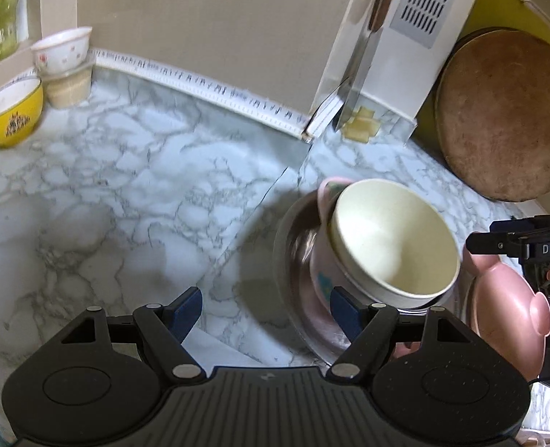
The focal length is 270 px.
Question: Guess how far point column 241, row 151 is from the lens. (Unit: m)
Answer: Around 0.339 m

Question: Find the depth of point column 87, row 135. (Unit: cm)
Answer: Around 29.9 cm

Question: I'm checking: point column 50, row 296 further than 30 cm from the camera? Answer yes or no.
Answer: No

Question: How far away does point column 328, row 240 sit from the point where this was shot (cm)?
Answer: Around 18.1 cm

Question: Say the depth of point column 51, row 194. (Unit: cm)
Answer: Around 23.1 cm

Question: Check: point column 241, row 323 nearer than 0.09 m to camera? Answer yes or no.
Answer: No

